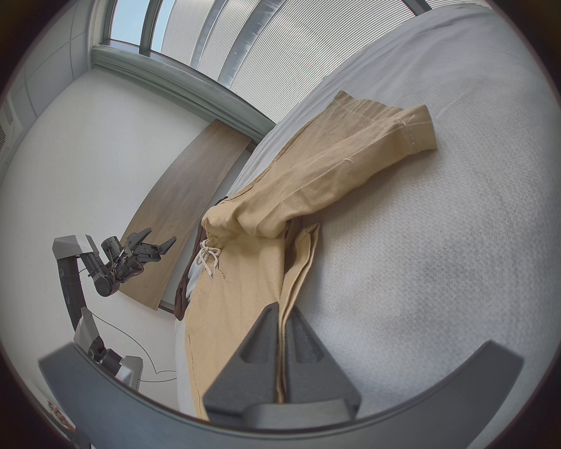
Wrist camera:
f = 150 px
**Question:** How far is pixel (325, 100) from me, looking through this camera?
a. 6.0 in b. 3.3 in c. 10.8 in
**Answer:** c

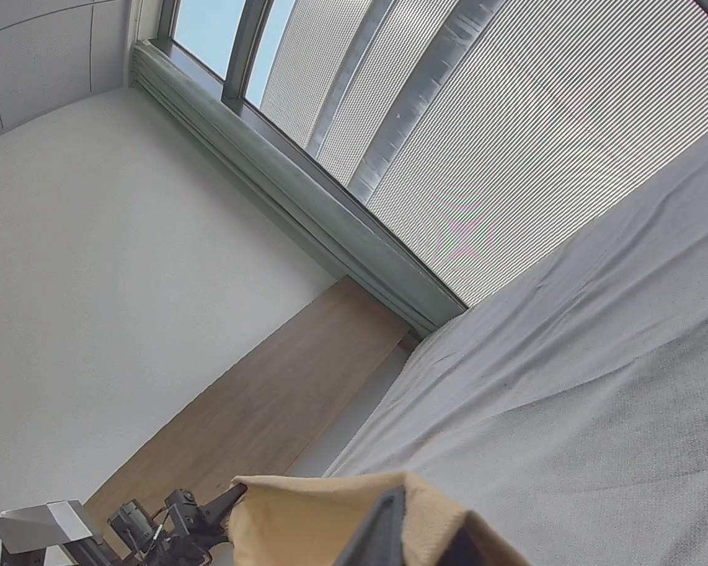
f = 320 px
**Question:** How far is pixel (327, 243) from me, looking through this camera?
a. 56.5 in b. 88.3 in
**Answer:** a

